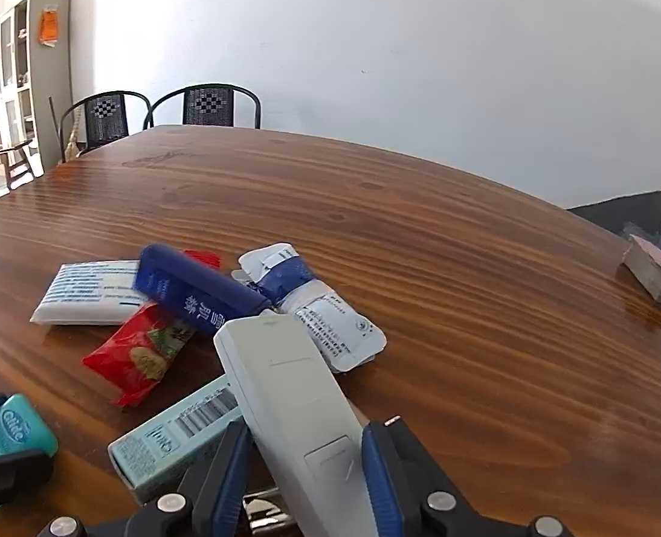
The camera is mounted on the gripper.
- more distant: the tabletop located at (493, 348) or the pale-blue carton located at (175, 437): The tabletop
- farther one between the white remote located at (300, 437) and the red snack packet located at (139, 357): The red snack packet
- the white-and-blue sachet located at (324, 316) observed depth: 18.1 cm
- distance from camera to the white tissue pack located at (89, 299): 18.5 cm
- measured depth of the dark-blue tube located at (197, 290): 15.8 cm
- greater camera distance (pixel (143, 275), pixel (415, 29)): Pixel (415, 29)
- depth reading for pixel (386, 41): 150.1 cm
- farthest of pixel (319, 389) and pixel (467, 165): Pixel (467, 165)
